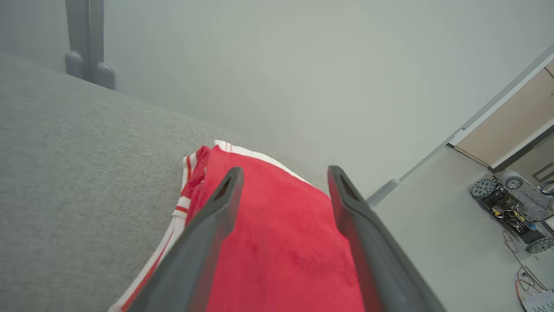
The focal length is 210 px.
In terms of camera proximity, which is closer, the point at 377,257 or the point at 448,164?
the point at 377,257

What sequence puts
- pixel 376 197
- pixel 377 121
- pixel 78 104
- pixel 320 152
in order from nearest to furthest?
pixel 78 104 < pixel 377 121 < pixel 320 152 < pixel 376 197

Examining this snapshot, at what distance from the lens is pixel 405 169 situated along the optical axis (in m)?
0.738

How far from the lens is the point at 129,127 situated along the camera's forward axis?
0.238 meters

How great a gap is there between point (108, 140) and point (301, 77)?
1.430 ft

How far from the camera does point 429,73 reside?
1.724ft

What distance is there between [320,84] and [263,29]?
18.8 centimetres

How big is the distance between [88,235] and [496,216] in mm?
2426

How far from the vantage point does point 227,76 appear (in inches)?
20.95

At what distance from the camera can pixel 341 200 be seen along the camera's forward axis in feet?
0.286

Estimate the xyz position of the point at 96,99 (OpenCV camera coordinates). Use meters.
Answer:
(-0.214, -0.067, 0.249)

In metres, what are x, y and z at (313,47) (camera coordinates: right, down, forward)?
(0.085, -0.247, 0.489)

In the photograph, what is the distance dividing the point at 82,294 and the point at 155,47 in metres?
0.518

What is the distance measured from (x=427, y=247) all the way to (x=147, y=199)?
1.275 m

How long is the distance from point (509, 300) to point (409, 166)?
3.498 feet

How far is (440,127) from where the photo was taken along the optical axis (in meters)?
0.628

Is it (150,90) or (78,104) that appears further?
(150,90)

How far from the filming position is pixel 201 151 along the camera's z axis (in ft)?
0.694

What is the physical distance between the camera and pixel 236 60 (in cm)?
50.7

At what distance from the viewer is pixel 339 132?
641 mm

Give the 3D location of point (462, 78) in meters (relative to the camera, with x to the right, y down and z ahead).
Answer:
(0.479, -0.197, 0.532)

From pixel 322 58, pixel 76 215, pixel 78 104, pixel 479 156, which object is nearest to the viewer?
pixel 76 215
